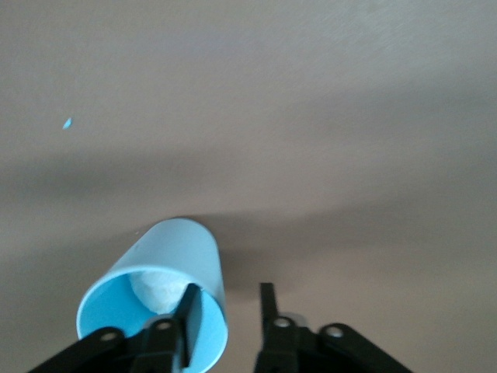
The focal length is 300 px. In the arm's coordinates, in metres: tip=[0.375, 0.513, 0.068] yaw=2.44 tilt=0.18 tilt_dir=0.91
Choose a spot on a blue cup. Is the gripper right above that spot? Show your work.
Blue cup: at (175, 256)
Where the gripper would land: (230, 297)
Gap right in the image ~ -0.029 m
Gap up in the image ~ 0.024 m
Image right, in the arm's axes = (cos(yaw), sin(yaw)) = (cos(2.44), sin(2.44)) = (-0.764, 0.645)
Image up, in the arm's axes = (-sin(yaw), cos(yaw)) = (-0.645, -0.764)
Move = gap right * image right + gap up * image up = -0.029 * (-0.764, 0.645) + 0.024 * (-0.645, -0.764) = (0.007, -0.037) m
Goal = tip + move = (0.375, 0.513) + (0.007, -0.037) = (0.382, 0.476) m
Length of the move = sqrt(0.007**2 + (-0.037)**2) = 0.038 m
Lined up (within 0.02 m)? 0.038 >= 0.02, so no
